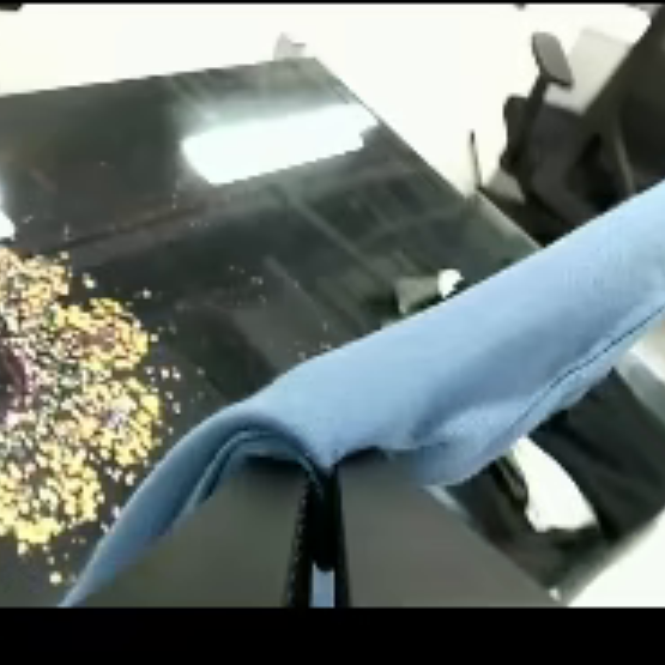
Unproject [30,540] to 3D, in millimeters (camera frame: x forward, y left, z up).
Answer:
(717, 251, -174)

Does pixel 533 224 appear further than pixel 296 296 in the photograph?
Yes

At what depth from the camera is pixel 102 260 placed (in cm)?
94.8

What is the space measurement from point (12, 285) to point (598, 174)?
54.04 inches

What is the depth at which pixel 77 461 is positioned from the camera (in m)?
0.78

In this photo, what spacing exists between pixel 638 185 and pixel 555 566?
4.040 ft

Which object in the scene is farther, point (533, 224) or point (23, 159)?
point (533, 224)

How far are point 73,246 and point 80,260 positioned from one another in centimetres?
2.2

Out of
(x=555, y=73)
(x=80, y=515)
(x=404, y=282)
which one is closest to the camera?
(x=80, y=515)

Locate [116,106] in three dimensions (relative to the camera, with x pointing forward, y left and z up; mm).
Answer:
(1136, 286, 301)

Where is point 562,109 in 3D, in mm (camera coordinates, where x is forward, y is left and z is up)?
(2139, -570, 553)

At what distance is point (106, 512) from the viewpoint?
757mm

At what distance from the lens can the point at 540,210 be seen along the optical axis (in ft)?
6.43

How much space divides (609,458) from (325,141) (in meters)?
0.59

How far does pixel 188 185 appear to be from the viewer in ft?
3.55

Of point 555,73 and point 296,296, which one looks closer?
point 296,296

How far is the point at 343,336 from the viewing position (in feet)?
3.28

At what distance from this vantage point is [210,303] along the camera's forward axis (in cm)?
96.2

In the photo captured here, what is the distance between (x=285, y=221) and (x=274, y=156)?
0.13 metres

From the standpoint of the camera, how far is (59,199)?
3.235 ft

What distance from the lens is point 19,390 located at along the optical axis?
80.6 cm

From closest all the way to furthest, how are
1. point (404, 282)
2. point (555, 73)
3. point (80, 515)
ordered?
1. point (80, 515)
2. point (404, 282)
3. point (555, 73)

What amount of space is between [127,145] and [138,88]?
0.13m
